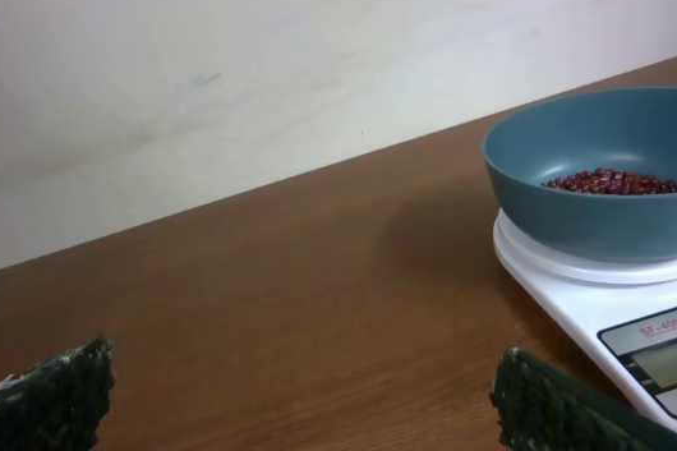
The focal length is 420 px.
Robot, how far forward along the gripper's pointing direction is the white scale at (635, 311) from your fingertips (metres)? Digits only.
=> 0.132
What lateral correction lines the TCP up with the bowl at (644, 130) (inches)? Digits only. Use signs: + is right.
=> 10.4
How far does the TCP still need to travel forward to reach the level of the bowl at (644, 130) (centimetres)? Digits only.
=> 25.5
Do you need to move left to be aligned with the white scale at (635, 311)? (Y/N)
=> N
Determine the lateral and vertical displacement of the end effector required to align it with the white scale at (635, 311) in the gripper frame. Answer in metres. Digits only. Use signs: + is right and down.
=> 0.200, 0.088
